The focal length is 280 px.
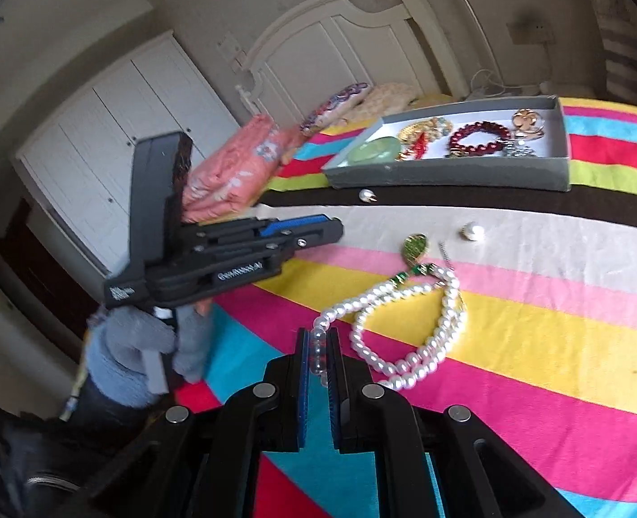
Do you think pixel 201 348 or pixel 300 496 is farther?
pixel 201 348

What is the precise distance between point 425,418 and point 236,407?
0.186ft

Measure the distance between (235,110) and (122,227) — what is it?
4.428 feet

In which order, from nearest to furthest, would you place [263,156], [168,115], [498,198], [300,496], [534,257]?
[300,496] → [534,257] → [498,198] → [263,156] → [168,115]

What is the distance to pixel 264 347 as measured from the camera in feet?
0.71

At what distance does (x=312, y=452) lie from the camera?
0.13 m

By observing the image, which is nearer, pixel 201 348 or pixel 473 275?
pixel 473 275

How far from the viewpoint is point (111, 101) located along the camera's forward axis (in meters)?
1.48

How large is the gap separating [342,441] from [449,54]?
1176 millimetres

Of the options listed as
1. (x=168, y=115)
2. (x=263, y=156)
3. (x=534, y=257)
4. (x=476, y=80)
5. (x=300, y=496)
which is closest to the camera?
(x=300, y=496)

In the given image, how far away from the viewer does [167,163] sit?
0.14 meters

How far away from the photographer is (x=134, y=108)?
1.63m

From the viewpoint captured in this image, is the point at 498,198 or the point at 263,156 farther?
the point at 263,156

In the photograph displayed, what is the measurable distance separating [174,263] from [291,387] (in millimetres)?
117

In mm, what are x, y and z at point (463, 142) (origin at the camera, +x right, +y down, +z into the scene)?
(171, -140, 276)

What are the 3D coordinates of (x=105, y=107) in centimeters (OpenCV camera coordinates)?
(-170.4, -124.4, 147.0)

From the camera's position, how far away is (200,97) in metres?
1.94

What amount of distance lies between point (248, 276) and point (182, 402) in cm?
16.9

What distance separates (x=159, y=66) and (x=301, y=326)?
258.9cm

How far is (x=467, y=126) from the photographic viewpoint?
0.911 feet

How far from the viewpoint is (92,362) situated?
7.53 inches

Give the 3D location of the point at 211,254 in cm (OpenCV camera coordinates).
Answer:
(-6.7, -0.3, 16.5)

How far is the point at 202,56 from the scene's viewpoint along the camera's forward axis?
1685mm
